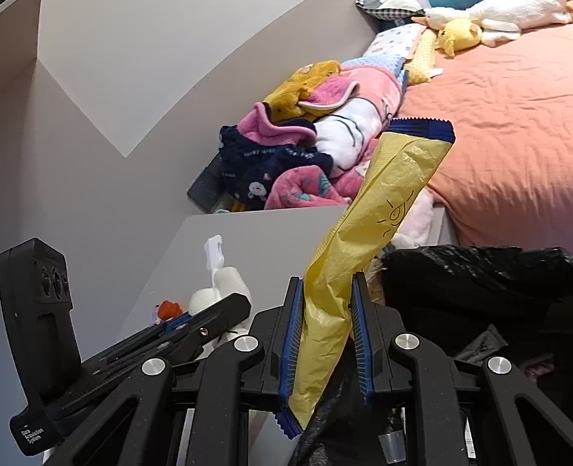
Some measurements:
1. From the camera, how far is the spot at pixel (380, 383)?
~2.5 in
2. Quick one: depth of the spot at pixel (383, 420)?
~17.4 in
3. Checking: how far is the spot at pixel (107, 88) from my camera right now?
~23.1 in
